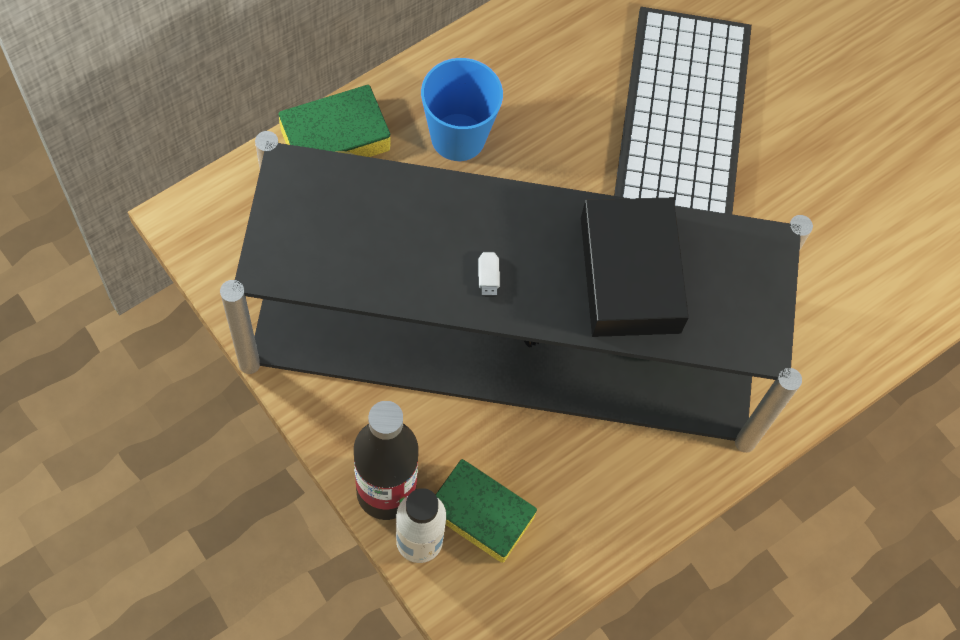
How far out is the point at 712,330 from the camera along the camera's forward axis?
1406 millimetres

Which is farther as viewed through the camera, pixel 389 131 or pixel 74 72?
pixel 74 72

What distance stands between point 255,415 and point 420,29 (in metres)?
0.634

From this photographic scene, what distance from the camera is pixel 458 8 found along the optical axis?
224.9cm

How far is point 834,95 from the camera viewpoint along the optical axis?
5.688ft

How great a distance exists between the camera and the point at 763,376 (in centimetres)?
139.6

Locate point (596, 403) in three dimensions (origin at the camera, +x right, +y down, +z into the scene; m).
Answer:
(0.120, 0.086, 1.566)

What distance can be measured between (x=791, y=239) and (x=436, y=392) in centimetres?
39.2

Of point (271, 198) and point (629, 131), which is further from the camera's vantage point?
point (629, 131)

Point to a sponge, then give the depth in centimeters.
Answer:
(484, 510), 149.5 centimeters

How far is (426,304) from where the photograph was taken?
1.400 metres

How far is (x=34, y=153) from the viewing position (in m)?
2.471

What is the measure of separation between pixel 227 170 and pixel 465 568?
508 millimetres

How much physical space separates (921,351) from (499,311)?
0.504 meters

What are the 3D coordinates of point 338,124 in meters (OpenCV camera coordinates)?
(-0.153, -0.212, 1.643)

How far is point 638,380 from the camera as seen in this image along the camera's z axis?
62.14 inches

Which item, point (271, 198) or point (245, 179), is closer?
point (271, 198)

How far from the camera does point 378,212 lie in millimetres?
1433

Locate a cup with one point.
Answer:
[460,104]
